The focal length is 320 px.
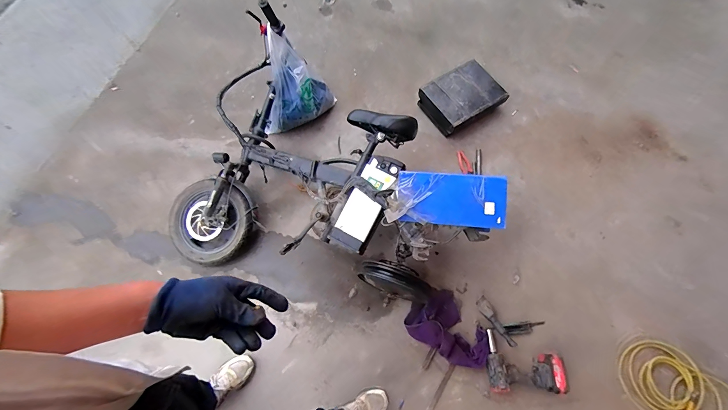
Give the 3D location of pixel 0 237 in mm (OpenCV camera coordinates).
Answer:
(-1240, 109, 1072)

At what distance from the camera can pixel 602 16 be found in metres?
1.519

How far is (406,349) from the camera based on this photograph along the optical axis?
1.127 m

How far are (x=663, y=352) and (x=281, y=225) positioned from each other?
146.0 cm

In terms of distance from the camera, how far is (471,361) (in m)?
1.110

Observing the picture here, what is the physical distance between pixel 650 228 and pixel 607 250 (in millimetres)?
207

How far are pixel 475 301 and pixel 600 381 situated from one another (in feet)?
1.536

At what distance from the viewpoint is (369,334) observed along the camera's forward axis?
1153 millimetres

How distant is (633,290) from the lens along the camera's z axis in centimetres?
117.6

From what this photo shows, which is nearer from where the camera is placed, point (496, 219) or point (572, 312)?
point (496, 219)

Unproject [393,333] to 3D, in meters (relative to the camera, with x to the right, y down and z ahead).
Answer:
(0.106, 0.465, 1.146)

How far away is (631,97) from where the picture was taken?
135.9 cm

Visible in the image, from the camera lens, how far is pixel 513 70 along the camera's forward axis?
4.684 feet

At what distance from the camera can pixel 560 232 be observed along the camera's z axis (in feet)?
4.118

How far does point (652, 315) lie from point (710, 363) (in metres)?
0.245

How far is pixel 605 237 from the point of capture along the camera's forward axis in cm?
124.8

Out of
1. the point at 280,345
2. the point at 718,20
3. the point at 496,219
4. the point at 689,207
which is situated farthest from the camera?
the point at 718,20

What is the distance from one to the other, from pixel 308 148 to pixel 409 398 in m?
1.074

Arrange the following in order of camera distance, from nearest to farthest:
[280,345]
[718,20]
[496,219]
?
[496,219] < [280,345] < [718,20]

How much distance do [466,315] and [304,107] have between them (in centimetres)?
103.3

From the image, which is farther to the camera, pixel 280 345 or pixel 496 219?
pixel 280 345

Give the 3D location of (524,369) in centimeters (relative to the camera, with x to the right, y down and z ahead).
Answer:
(56.1, 57.5, 111.6)
